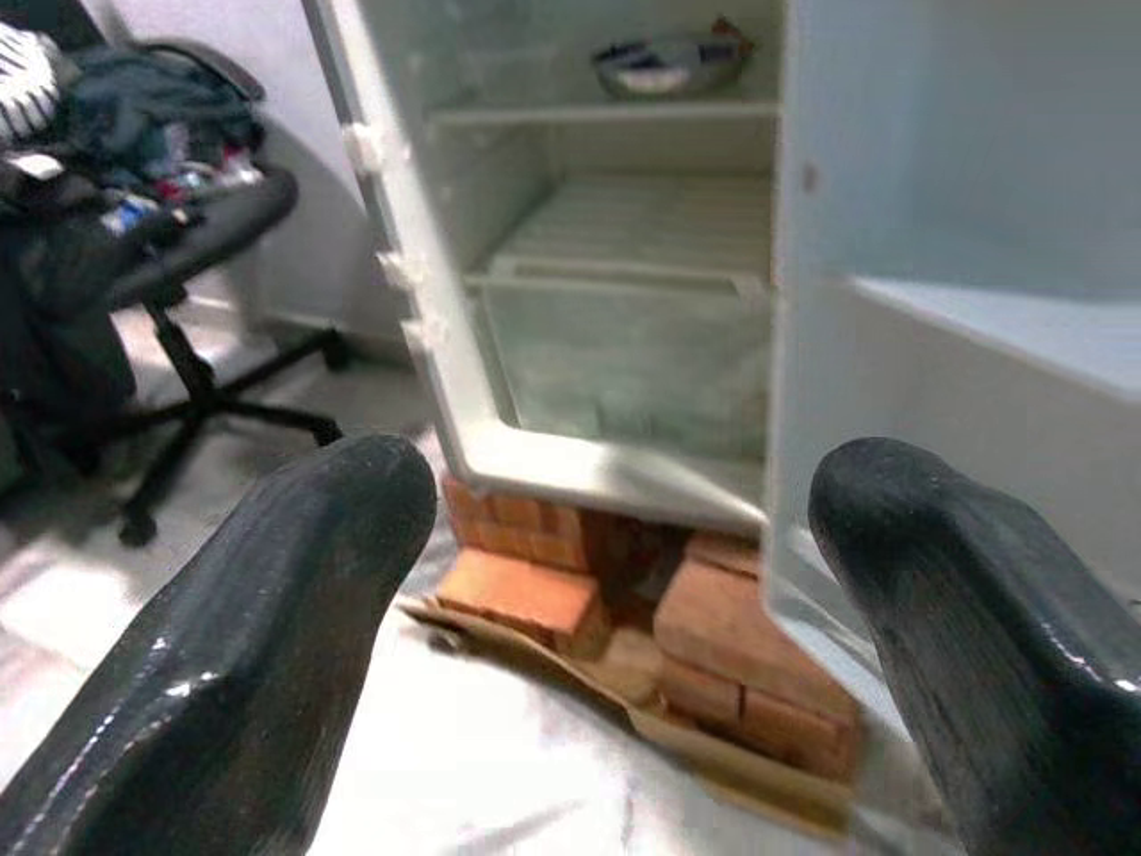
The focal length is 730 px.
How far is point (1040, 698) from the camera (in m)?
0.06
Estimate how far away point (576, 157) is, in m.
0.95
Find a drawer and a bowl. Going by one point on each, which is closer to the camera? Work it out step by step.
Drawer: at (624, 357), depth ~ 82.2 cm
Bowl: at (664, 66), depth ~ 63.4 cm
Comparison: 63.4 < 82.2
Answer: bowl
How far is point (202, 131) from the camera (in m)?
1.14
